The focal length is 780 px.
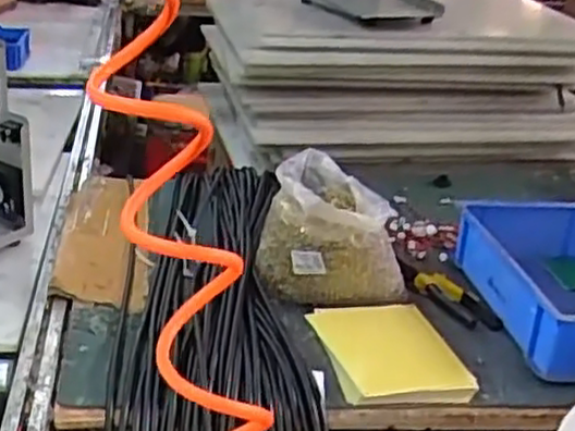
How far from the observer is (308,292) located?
3.158 ft

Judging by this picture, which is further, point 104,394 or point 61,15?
point 61,15

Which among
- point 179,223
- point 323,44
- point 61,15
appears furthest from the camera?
point 61,15

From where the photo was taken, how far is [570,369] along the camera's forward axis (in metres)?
0.87

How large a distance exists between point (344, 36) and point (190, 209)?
1.427 feet

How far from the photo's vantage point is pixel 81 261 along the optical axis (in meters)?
0.98

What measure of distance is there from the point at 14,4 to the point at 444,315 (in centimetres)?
184.2

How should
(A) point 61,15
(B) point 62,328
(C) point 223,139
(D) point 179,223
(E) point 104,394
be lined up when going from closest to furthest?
(E) point 104,394 → (B) point 62,328 → (D) point 179,223 → (C) point 223,139 → (A) point 61,15

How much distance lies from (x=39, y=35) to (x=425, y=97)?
1234 mm

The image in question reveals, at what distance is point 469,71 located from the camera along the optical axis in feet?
4.55

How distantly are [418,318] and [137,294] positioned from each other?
33.5 cm

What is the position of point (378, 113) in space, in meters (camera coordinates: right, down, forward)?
(0.154, -0.176, 1.375)

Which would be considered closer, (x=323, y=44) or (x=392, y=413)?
(x=392, y=413)

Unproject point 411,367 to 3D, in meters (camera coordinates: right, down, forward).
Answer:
(0.131, 0.164, 0.879)

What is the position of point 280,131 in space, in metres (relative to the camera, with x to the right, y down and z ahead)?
(-0.013, -0.143, 1.335)

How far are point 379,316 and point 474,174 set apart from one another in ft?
1.81

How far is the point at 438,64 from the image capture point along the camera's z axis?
136.8cm

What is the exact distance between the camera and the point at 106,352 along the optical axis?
0.84 m

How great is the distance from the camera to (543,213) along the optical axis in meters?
1.12

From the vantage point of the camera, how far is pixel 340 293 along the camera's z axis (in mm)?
951

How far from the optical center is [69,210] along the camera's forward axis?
3.702 ft

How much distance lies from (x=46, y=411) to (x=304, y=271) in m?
0.35

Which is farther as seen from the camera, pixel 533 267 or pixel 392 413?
pixel 533 267
